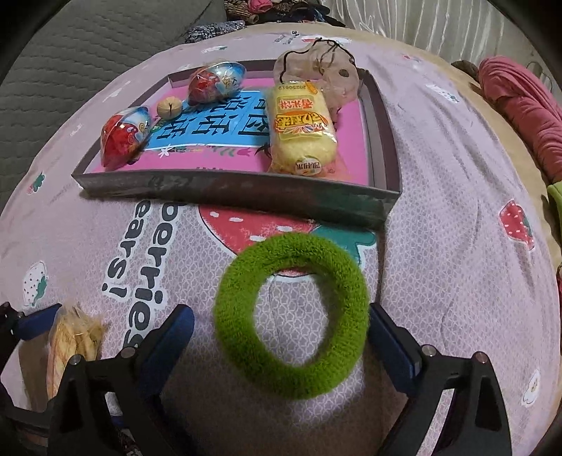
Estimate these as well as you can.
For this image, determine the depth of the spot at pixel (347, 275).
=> 93 mm
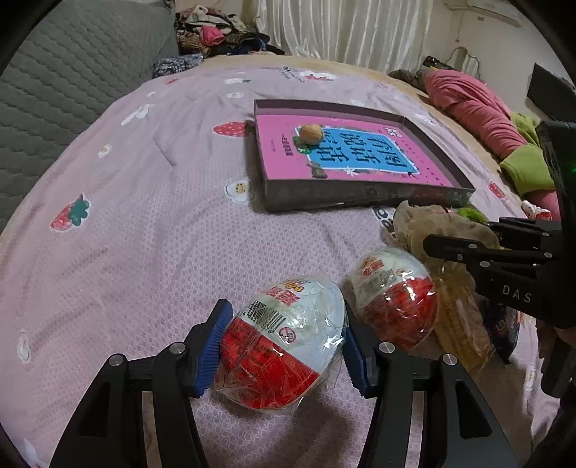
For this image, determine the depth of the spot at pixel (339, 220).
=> 204 mm
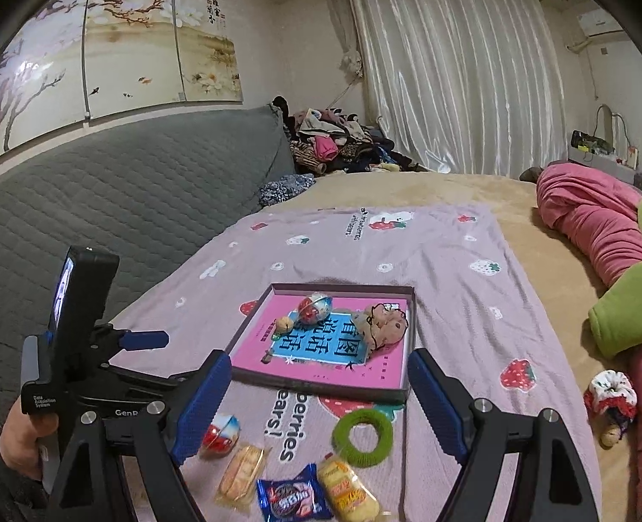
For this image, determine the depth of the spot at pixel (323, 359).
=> 399 mm
